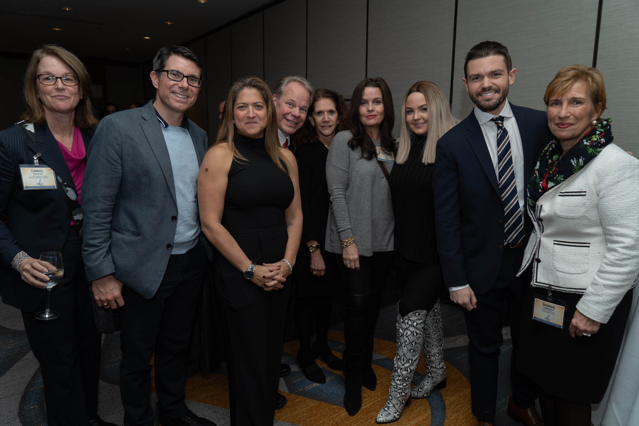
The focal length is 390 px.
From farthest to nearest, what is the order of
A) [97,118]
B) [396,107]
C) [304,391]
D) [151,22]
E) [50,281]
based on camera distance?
1. [151,22]
2. [396,107]
3. [304,391]
4. [97,118]
5. [50,281]

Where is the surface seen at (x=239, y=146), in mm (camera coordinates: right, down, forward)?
(-350, -288, 1680)

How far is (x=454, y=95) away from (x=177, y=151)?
9.42 ft

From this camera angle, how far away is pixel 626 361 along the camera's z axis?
1.71 m

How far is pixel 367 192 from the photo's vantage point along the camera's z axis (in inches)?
81.8

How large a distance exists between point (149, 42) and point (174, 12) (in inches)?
118

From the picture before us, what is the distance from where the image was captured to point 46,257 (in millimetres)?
1475

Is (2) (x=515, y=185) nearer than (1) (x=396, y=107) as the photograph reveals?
Yes

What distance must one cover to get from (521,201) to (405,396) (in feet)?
3.97

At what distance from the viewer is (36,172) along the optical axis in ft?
5.16

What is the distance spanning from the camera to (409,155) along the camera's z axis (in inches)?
81.6

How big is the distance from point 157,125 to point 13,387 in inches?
78.9

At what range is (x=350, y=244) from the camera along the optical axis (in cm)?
207

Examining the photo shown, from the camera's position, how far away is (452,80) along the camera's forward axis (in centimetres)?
366

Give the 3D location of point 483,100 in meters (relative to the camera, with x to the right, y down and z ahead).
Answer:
(0.74, -0.51, 1.74)

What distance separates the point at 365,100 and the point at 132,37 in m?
8.76

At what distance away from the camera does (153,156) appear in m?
1.61

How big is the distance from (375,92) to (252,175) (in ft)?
2.99

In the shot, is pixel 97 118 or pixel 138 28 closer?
pixel 97 118

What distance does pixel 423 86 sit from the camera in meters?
2.01

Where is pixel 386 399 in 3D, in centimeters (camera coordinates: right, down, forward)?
(38, 106, 219)

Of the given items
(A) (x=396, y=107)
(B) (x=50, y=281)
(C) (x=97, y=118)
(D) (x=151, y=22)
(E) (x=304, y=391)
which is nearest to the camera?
(B) (x=50, y=281)
